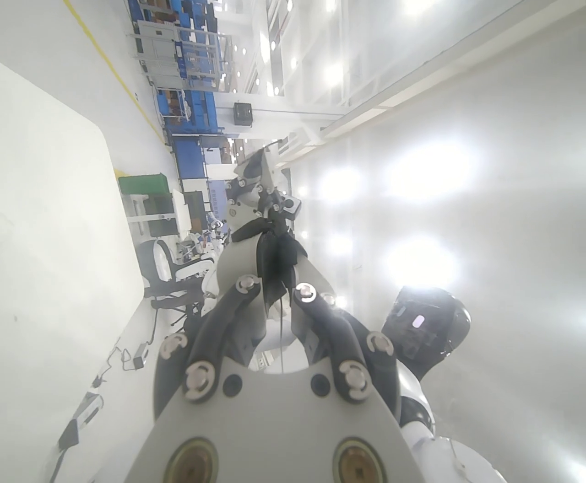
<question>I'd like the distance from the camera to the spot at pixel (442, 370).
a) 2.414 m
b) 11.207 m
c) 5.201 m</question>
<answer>c)</answer>
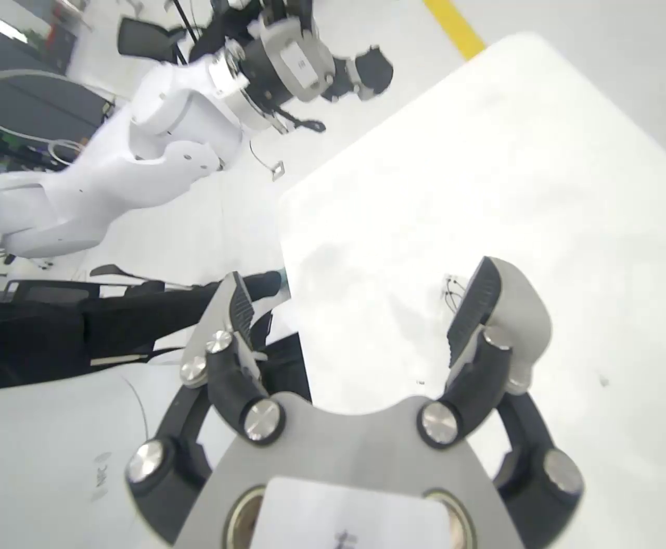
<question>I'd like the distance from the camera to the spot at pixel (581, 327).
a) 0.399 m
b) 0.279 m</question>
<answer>b)</answer>
